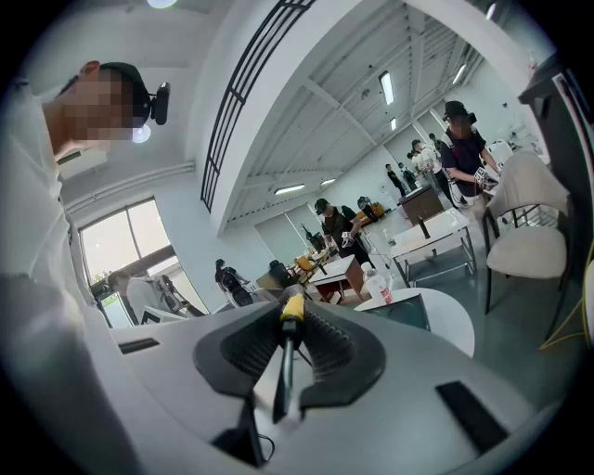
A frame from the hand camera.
line length pixel [361, 126] to the screwdriver located at [290, 314]:
4.12 meters
the screwdriver located at [290, 314] distance from lens:
0.10 meters
estimated depth of pixel [323, 287]:
1.90 meters
direct distance pixel [316, 345]–pixel [268, 143]:
2.62 meters
distance from camera to pixel [332, 108]:
1.92 meters
